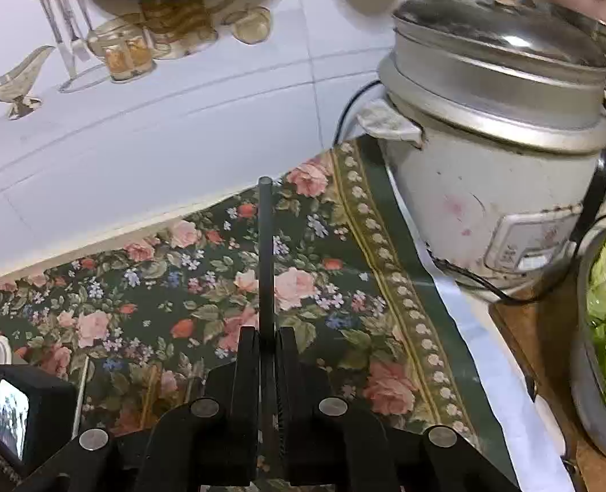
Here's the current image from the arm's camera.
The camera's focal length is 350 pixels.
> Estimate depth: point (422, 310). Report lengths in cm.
36.5
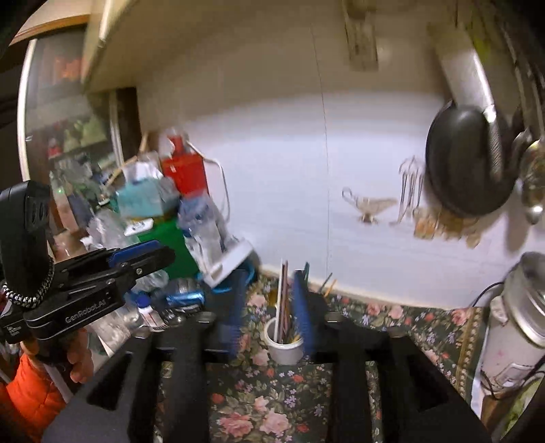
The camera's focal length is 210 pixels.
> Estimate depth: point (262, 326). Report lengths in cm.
52.5
